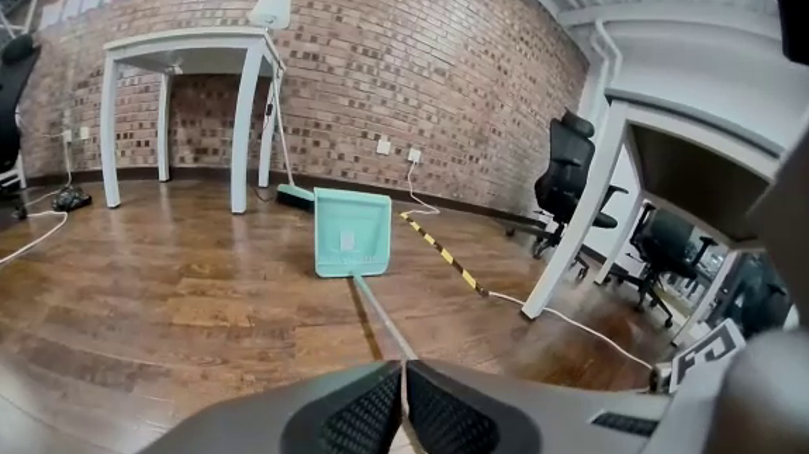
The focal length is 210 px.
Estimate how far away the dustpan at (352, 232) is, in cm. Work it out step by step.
True size ≈ 22.9 cm
Edge pixels: (314, 232), (390, 232)
Size in the image = 390 - 314 = 76 px
Distance = focal length · true size / size in the image = 210 · 22.9 / 76 = 63.3 cm
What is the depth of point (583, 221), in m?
0.475
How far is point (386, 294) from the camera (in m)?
0.570
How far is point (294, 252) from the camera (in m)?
0.643
